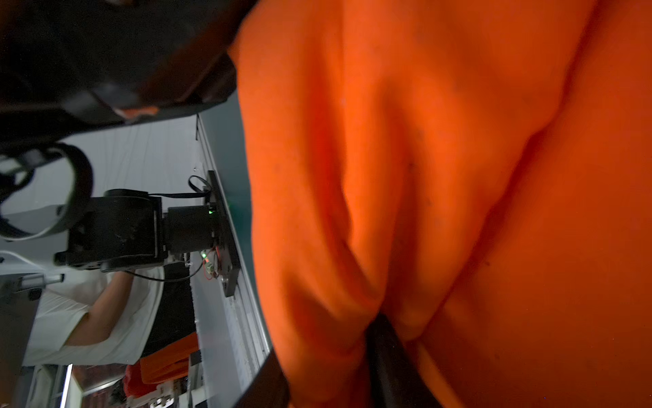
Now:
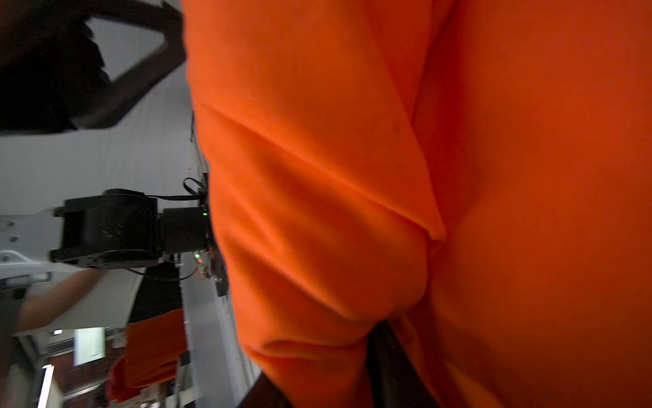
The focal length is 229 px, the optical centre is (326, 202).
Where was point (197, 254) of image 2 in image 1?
[203, 253]
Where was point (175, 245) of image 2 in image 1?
[180, 245]
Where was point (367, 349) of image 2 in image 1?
moved
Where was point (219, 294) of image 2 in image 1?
[226, 294]
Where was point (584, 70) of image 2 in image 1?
out of view
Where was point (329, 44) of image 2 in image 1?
out of view
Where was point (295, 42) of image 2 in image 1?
out of view
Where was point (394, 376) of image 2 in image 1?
on the gripper
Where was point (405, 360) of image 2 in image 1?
on the gripper
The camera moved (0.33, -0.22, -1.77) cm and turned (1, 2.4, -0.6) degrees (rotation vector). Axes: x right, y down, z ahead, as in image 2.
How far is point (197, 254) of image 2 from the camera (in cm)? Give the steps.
In image 1: (203, 253)
Lens distortion: small
Without the rotation = (203, 253) rotated by (-1, -2.4, 0.6) degrees = (189, 257)
Shift in x = 189 - 197 = -8 px, too small to triangulate
Depth ≈ 33.4 cm
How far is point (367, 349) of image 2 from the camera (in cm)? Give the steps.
In image 1: it moved, so can't triangulate
Depth ≈ 7.7 cm
